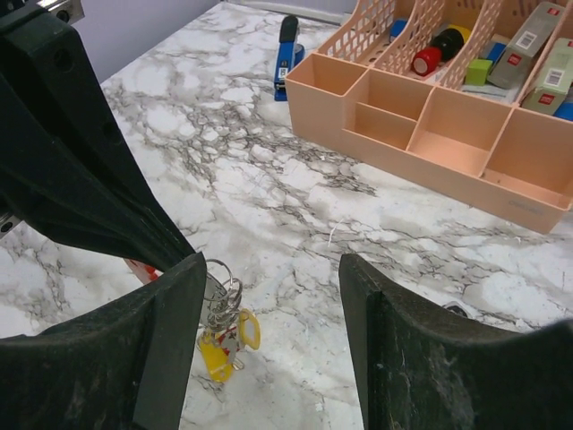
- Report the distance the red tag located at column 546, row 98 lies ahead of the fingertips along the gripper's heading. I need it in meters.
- Still 0.278 m.
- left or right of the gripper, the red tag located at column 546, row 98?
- Right!
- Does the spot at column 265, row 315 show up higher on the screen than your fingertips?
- No.
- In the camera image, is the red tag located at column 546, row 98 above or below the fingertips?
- The red tag located at column 546, row 98 appears above the fingertips in the camera image.
